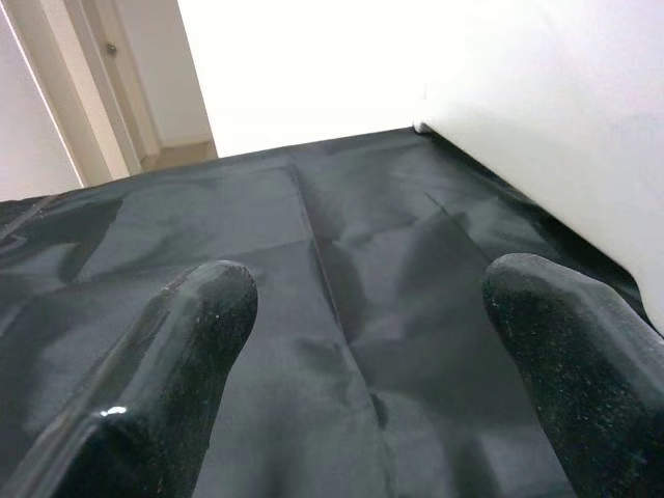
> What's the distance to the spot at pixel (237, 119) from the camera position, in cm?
About 60.8cm.
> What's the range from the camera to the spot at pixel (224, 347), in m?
About 0.081m.
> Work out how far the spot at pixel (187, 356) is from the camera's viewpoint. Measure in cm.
About 6.5cm.
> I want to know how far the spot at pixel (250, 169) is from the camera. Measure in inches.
About 22.5in.
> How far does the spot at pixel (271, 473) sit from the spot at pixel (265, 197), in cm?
About 33.5cm.
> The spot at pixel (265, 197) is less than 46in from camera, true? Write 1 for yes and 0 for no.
1
